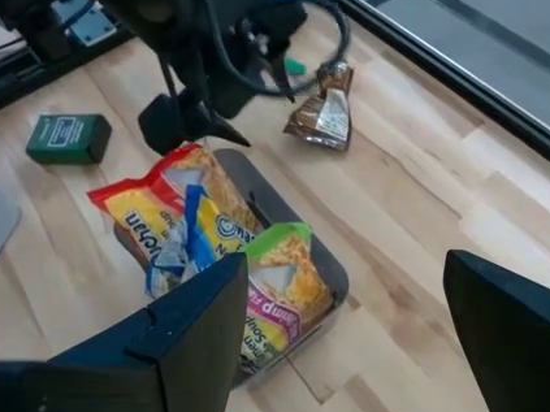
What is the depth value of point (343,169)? ~48.4 cm
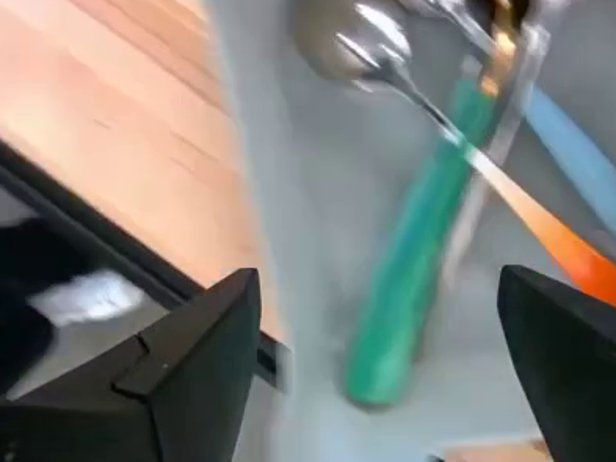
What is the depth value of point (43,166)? ~23.2 cm
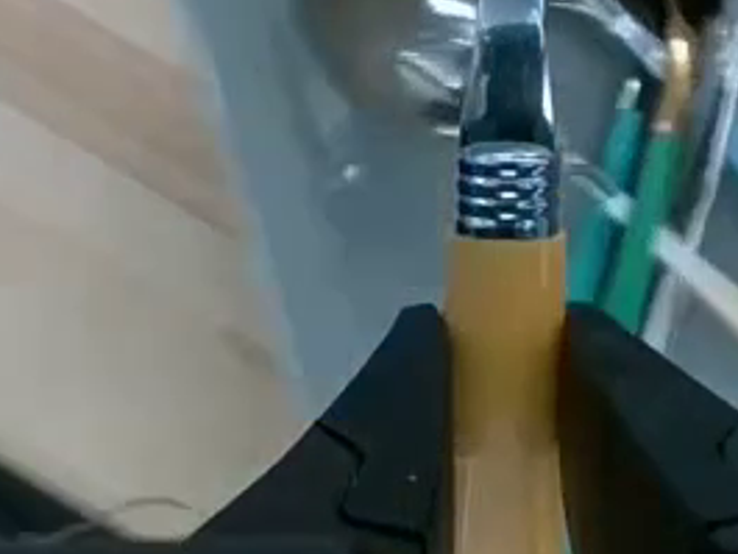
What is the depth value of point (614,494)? ~7.8 cm
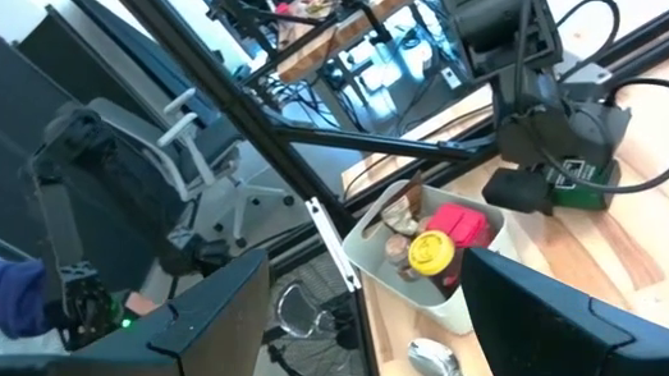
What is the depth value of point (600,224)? ~46.3 cm
